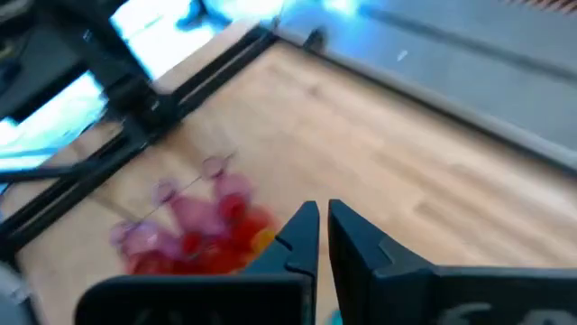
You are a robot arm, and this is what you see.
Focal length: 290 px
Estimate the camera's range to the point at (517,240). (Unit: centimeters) 41.9
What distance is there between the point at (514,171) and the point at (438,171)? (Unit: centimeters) 11.4
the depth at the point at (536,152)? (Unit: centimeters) 47.0
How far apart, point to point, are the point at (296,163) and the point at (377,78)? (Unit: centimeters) 25.5
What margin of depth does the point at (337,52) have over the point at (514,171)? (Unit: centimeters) 21.0
